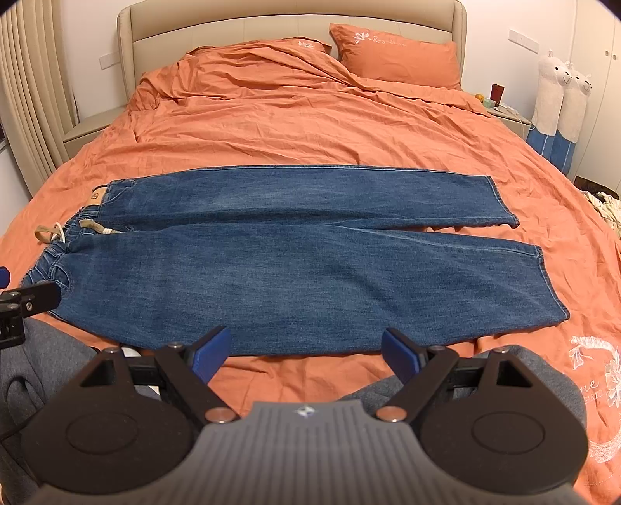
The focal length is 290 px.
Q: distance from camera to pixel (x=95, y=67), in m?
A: I'd estimate 1.102 metres.
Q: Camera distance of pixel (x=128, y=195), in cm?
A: 50.7 centimetres from the camera.
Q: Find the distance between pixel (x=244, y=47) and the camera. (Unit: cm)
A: Roughly 98.7 centimetres.
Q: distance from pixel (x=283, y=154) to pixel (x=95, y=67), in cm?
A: Just about 163.9 centimetres.
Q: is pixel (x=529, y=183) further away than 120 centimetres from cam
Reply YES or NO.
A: NO
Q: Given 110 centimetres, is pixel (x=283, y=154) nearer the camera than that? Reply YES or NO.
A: YES
